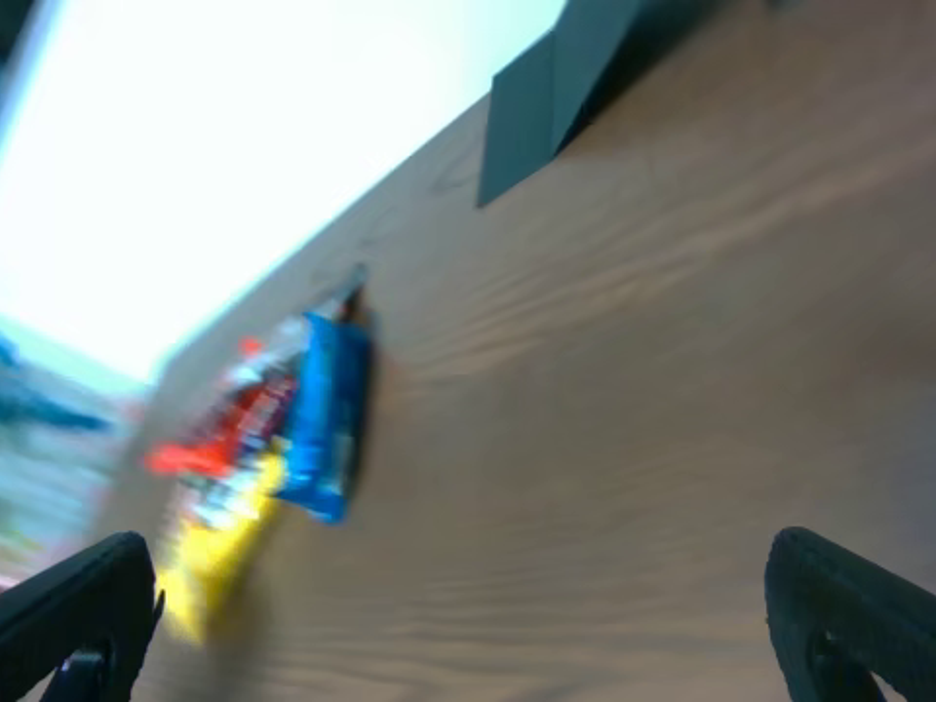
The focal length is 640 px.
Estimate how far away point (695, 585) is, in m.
0.23
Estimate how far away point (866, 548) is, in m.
0.20
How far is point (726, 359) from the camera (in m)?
0.27
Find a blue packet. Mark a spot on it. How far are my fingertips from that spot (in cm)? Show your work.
Where the fingertips would meet: at (449, 580), depth ≈ 9.5 cm
Blue packet: at (332, 377), depth ≈ 46.9 cm
Forward = object depth - fingertip depth = 46.9 - 9.5 = 37.4 cm
Right of the fingertips ≈ -8.7 cm
Down from the fingertips ≈ -1.3 cm
Straight-line distance = √(forward² + right² + down²) = √(37.4² + (-8.7)² + (-1.3)²) = 38.4 cm
